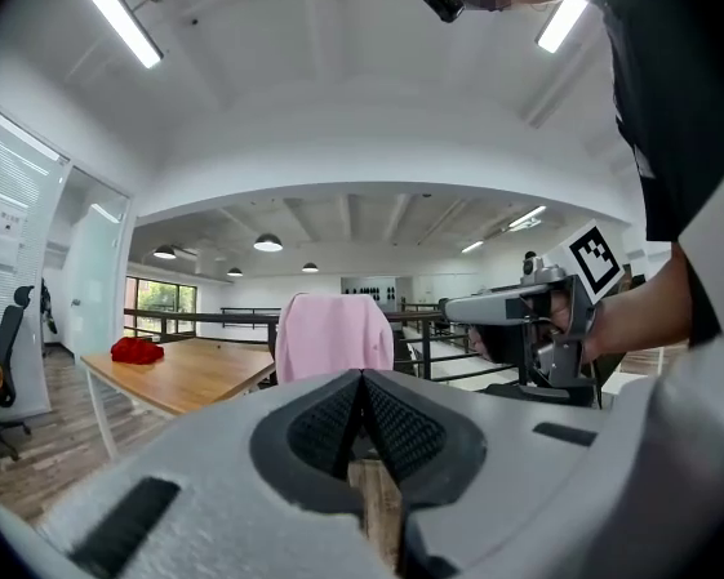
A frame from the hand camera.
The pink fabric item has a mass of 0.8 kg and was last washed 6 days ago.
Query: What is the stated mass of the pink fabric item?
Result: 0.8 kg
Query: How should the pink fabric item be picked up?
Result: Pinch a fold and lift gently.
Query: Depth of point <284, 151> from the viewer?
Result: 5.7 ft
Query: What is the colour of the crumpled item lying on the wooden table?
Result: Red
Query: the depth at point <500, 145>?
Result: 6.0 ft
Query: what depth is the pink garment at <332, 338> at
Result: 2.1 ft
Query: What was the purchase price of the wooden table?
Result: The photo cannot show its price.
